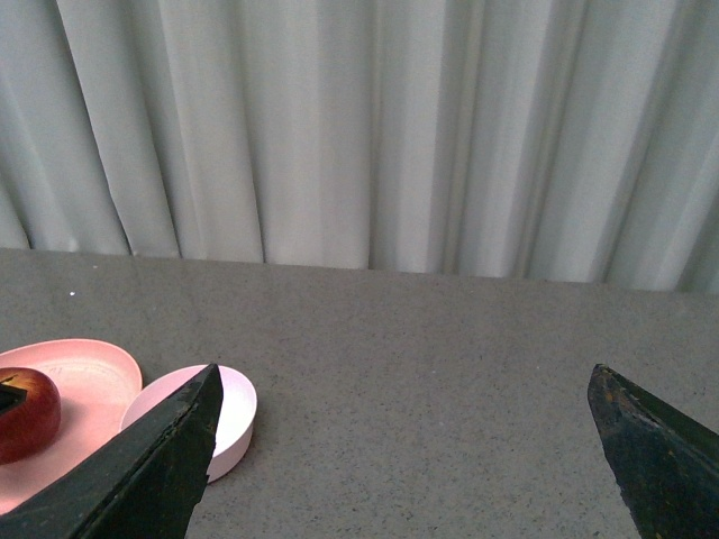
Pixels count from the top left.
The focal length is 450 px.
<question>Relative to the gripper, how far over to the left or right is the apple, in m? Use signs: + is left.</question>
<answer>+0.293</answer>
<question>Estimate the vertical offset, in the gripper's own frame, from the end-effector axis to the bowl near (236,440). Report lengths in m. Positive means up.</question>
<answer>-0.240</answer>
<question>Approach-axis distance from fingertips to the apple, please. Report lengths in m.</question>
<answer>0.197</answer>
